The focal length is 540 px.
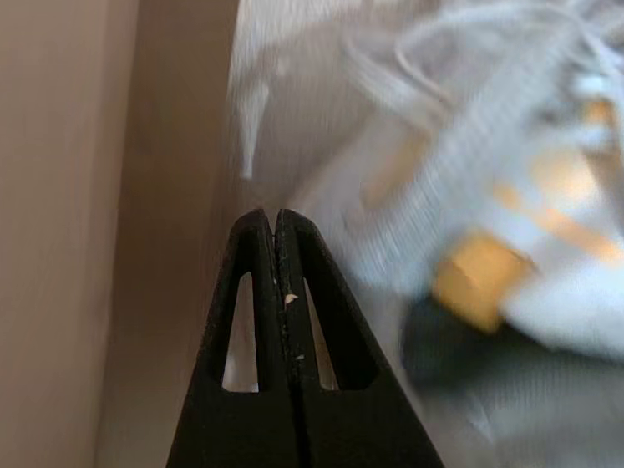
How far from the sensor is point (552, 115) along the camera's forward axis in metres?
0.150

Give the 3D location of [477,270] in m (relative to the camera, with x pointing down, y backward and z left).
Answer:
(0.009, -0.140, -0.040)

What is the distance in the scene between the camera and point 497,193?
0.478 ft

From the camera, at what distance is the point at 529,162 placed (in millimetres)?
147

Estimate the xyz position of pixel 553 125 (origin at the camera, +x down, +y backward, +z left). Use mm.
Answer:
(-28, -149, -61)

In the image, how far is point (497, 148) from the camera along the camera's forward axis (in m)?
0.148

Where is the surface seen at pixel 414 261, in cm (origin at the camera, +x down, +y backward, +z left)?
(0.7, -14.2, -2.5)

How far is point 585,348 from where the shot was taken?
0.137m

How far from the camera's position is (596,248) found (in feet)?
0.451

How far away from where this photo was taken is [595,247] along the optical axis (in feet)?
0.451

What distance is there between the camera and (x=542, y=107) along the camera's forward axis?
0.150 metres

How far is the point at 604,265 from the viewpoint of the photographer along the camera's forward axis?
13.6 cm
